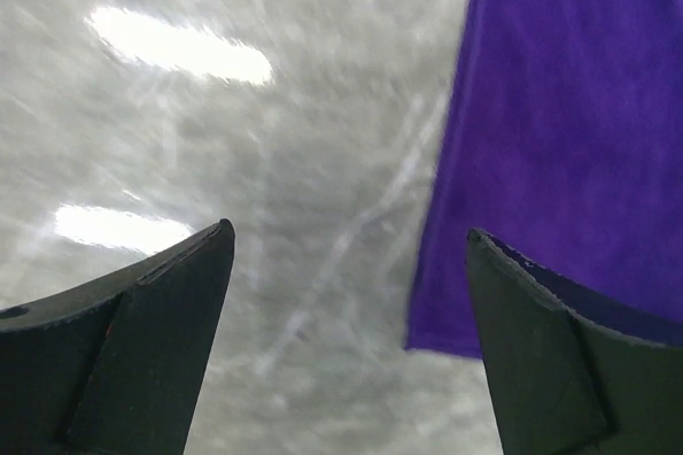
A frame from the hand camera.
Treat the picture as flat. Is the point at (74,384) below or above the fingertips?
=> below
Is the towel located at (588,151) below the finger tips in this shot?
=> no
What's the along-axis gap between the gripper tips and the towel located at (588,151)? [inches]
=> 4.5
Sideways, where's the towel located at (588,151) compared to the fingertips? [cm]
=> right: 14.4
